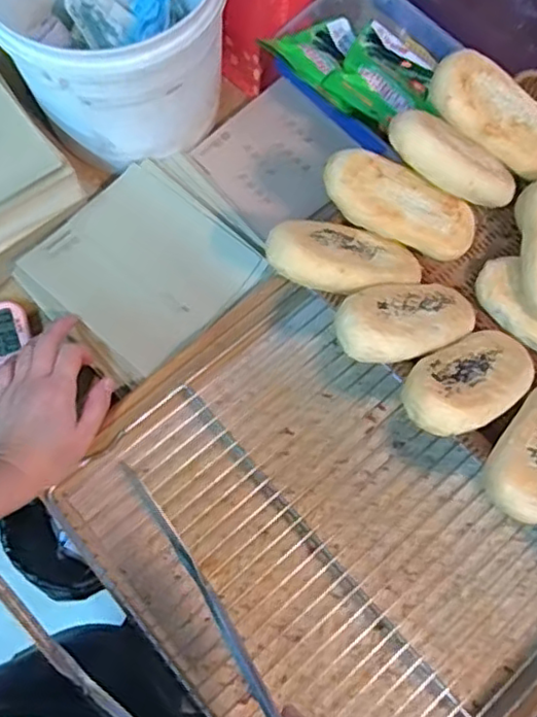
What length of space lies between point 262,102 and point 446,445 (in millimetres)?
419

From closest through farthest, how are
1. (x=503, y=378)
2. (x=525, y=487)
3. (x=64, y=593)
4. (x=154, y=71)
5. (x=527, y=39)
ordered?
(x=525, y=487), (x=503, y=378), (x=154, y=71), (x=527, y=39), (x=64, y=593)

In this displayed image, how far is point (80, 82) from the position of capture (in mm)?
565

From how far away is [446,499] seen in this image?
58.7cm

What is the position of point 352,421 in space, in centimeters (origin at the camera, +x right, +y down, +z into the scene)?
(8.0, 6.0, 62.1)

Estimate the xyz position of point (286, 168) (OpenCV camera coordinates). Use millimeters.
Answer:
(19, -203, 698)

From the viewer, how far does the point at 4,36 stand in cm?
55.8

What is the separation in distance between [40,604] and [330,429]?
0.965 m

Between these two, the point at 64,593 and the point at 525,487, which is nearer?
the point at 525,487

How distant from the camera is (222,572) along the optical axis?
0.569 metres

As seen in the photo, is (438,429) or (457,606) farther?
(457,606)

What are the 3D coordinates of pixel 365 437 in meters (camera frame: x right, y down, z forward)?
(0.092, 0.074, 0.614)

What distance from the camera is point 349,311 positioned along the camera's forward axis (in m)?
0.501

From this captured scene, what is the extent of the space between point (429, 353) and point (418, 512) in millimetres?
164

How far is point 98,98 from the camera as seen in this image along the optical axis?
58.8 centimetres

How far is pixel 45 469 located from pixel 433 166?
0.407 metres

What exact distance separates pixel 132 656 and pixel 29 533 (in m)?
0.356

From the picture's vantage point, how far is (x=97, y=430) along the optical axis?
56.0 centimetres

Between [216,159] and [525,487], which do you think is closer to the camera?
[525,487]

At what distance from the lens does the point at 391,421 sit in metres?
0.611

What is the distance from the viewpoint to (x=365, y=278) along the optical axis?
0.531 meters

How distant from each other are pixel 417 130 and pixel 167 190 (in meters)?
0.253

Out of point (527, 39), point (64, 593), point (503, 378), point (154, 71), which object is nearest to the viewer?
point (503, 378)
